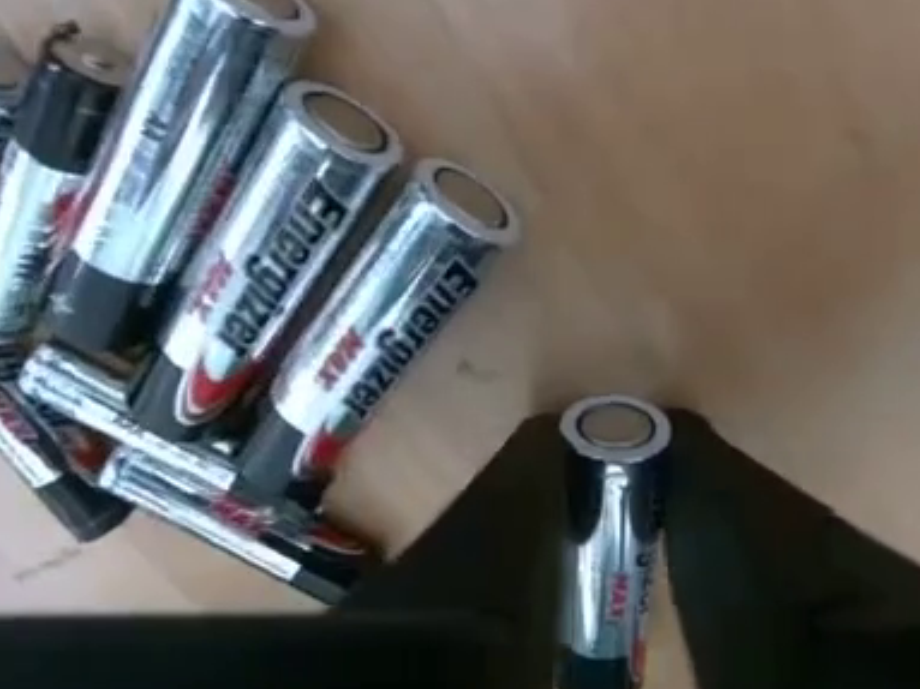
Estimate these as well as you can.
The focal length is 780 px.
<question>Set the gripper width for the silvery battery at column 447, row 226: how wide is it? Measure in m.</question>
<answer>Roughly 0.011 m.</answer>
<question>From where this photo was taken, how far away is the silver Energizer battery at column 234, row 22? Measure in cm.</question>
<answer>Roughly 7.2 cm.</answer>
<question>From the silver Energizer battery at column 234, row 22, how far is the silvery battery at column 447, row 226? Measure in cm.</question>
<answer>Roughly 2.7 cm.</answer>
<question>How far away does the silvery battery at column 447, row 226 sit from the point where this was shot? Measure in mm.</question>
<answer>Roughly 78 mm.</answer>
